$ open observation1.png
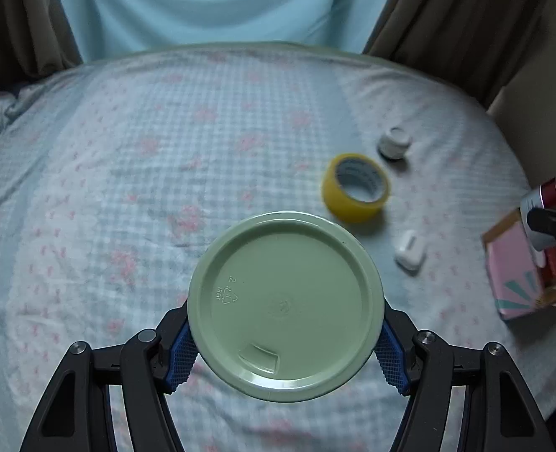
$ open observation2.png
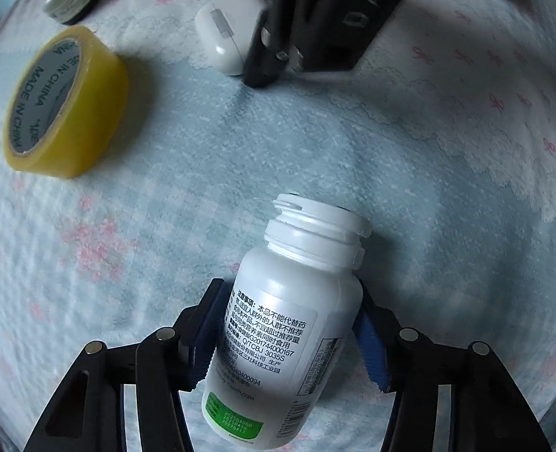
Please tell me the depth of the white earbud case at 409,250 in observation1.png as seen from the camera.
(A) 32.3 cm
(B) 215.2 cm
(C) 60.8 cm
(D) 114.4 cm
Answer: (A) 32.3 cm
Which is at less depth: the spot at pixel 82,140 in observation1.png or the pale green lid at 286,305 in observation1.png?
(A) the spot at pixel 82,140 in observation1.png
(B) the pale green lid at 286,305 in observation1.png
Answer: (B) the pale green lid at 286,305 in observation1.png
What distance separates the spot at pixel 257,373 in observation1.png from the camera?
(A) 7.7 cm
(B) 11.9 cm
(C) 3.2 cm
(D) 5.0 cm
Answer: (A) 7.7 cm
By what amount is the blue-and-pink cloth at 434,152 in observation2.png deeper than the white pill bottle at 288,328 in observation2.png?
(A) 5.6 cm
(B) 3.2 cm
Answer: (B) 3.2 cm
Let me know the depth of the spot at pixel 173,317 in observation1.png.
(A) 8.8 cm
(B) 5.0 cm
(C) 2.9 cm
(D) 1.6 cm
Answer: (A) 8.8 cm
